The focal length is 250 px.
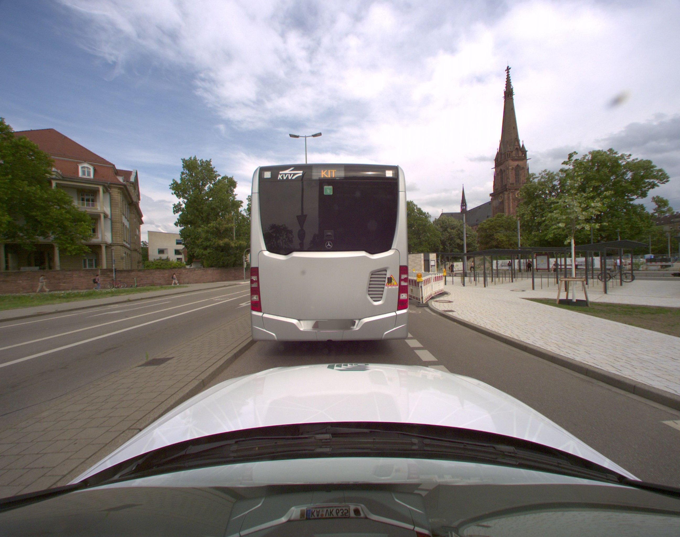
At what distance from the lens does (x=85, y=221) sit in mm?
29943

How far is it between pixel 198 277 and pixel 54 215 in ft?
51.2

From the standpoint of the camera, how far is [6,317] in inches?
434

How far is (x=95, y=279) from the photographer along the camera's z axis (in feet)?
88.4

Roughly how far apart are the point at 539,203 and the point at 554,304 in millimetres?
52970

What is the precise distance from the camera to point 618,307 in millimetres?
9728

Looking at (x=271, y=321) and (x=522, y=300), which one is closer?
(x=271, y=321)

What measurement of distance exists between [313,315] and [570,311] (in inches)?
348

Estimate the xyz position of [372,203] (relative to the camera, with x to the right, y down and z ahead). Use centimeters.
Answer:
(44, -98, 401)

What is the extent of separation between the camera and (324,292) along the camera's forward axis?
3917 mm

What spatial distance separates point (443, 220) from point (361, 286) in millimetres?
80716

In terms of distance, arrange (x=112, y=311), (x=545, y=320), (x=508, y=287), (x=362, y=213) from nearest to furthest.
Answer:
(x=362, y=213)
(x=545, y=320)
(x=112, y=311)
(x=508, y=287)

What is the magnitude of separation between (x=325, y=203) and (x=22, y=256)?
5166cm

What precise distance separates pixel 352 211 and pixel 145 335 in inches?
252

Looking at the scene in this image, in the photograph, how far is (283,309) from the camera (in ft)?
12.9

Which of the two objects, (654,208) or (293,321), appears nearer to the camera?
(293,321)

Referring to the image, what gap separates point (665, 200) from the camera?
40164 millimetres

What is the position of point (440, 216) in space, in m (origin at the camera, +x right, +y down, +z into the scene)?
(29.85, -15.52, 79.46)

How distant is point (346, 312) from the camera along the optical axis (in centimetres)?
392

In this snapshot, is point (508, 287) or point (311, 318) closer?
point (311, 318)

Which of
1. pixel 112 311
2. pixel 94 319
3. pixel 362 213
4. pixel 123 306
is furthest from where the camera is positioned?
pixel 123 306

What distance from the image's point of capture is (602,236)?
4354cm

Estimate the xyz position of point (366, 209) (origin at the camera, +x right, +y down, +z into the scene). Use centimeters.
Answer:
(34, -88, 394)
